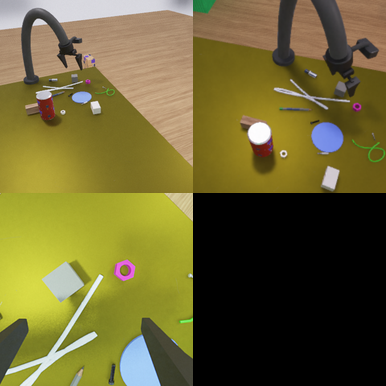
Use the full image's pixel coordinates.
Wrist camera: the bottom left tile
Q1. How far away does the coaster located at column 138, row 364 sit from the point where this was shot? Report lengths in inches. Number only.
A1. 9.7

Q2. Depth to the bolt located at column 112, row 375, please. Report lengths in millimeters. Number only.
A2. 242

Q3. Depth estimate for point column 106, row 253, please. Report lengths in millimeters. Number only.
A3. 229

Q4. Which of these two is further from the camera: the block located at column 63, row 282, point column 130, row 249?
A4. point column 130, row 249

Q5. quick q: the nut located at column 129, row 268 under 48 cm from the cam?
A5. yes

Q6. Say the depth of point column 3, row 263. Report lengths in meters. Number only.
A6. 0.220

